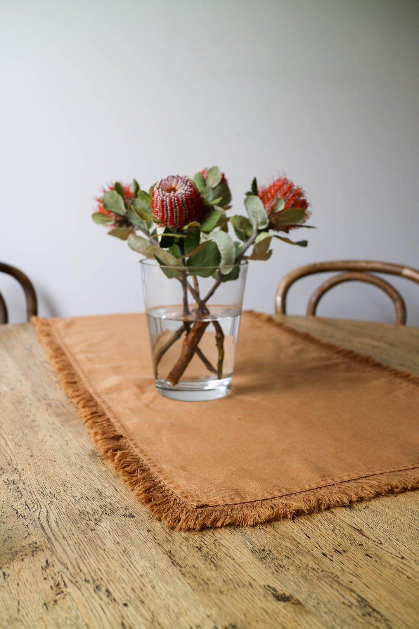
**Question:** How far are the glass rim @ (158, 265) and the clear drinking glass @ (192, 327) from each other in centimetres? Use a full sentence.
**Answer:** Taking depth into account, the glass rim @ (158, 265) and the clear drinking glass @ (192, 327) are 8.4 cm apart.

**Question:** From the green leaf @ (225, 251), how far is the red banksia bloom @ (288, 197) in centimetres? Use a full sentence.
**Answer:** The straight-line distance between the green leaf @ (225, 251) and the red banksia bloom @ (288, 197) is 9.4 cm.

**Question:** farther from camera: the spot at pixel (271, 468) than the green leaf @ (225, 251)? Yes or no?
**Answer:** no

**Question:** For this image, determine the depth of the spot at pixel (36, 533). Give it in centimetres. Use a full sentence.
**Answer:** From where the picture was taken, the spot at pixel (36, 533) is about 63.8 cm away.

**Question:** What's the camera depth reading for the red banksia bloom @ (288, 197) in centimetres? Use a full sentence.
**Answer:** As far as I can tell, the red banksia bloom @ (288, 197) is 84.0 cm from the camera.

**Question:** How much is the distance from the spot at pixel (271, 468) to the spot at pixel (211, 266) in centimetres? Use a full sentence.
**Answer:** The spot at pixel (271, 468) and the spot at pixel (211, 266) sit about 25.5 cm from each other.

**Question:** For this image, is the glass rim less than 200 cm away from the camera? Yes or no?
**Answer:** yes

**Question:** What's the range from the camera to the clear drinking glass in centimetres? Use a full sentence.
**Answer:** The distance between the lens and the clear drinking glass is 88.2 cm.

